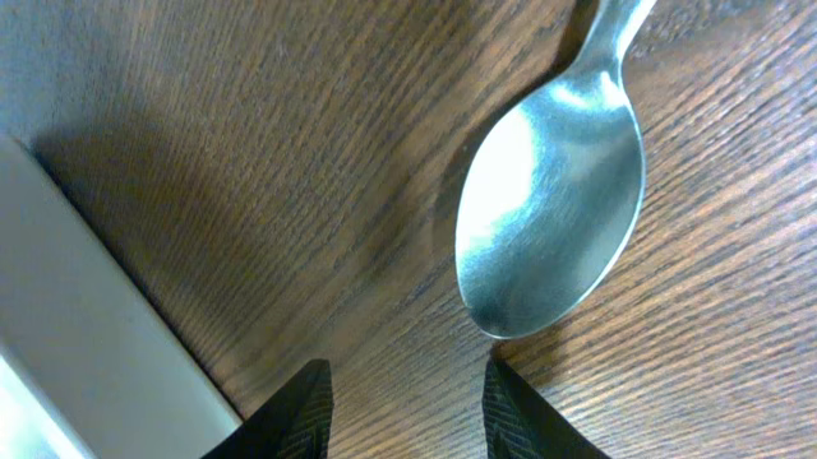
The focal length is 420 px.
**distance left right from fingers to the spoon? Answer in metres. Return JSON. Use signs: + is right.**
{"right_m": 0.026}

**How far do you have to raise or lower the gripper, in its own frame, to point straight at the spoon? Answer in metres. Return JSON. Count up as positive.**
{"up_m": 0.050}

